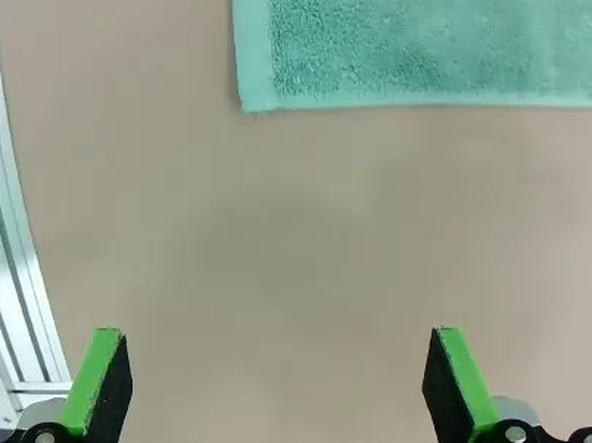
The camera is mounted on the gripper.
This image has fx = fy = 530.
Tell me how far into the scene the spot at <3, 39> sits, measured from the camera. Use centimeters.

23.1 centimeters.

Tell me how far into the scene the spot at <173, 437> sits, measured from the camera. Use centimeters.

36.3 centimeters.

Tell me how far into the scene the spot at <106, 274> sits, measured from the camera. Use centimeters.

29.7 centimeters.

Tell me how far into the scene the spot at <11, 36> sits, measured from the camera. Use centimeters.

23.1 centimeters.

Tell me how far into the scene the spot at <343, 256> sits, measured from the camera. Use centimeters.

31.6 centimeters.

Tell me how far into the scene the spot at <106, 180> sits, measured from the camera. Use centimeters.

27.3 centimeters.

